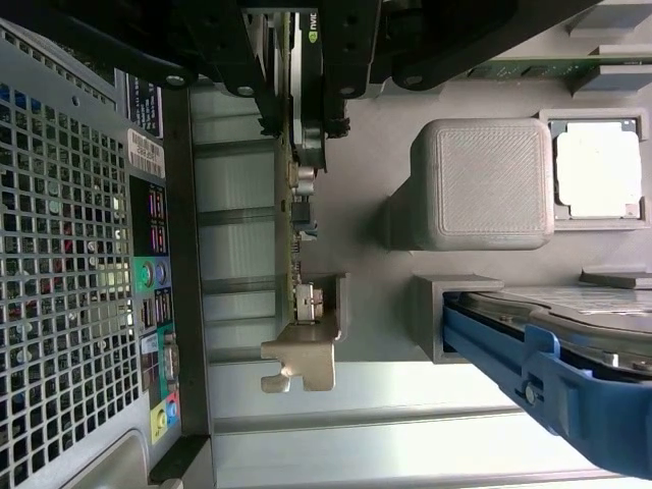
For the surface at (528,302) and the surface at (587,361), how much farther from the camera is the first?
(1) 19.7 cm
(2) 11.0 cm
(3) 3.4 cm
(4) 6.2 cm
4

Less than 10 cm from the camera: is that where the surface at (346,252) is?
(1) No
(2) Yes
1

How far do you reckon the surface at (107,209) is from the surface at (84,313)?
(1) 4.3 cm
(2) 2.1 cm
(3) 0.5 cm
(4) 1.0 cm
1

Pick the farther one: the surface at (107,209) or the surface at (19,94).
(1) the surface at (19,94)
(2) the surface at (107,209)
2

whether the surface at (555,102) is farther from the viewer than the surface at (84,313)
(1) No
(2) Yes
2

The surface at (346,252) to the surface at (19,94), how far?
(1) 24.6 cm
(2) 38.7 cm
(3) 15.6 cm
3

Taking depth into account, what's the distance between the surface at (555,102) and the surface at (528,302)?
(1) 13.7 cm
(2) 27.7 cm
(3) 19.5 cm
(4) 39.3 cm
1

